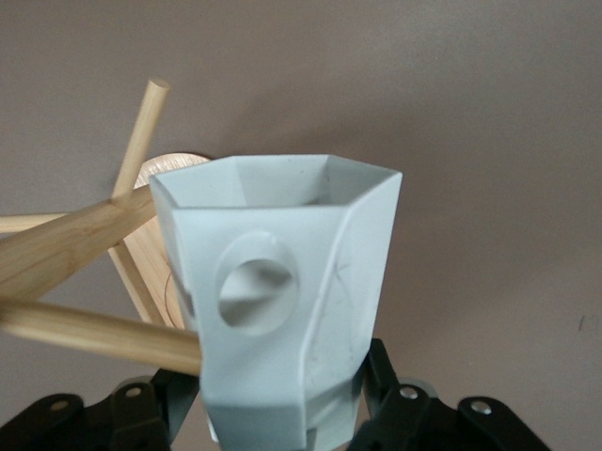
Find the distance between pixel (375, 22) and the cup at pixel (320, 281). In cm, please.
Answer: 30.7 cm
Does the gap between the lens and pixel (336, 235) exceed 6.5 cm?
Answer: Yes
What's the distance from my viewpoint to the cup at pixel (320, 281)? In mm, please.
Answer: 110 mm
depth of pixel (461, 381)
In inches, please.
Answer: 17.1 in
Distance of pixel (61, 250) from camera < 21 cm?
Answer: Yes
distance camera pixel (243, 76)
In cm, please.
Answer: 32.7 cm
